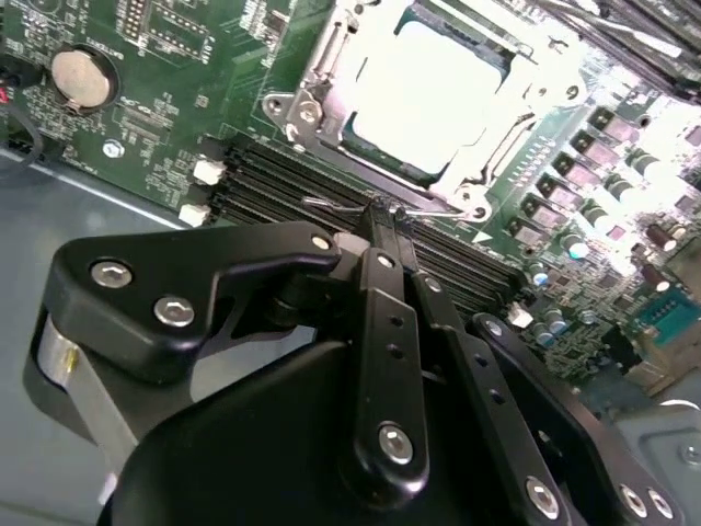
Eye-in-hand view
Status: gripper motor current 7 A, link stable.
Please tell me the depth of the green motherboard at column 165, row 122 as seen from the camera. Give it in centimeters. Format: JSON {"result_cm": 16.8}
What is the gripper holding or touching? Apparently a thin metal lever by the processor socket
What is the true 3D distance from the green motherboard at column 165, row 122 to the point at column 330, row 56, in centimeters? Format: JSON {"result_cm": 7.0}
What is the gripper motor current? The gripper motor current is 7 A.
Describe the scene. A black robotic gripper with silver screws reaches over a green circuit board inside a computer. The board has a bright, shiny processor area, a row of long black slots and many small components. A grey metal surface is visible on the left, and cables run across the top right.
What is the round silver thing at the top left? It is a coin cell battery in a round black holder.
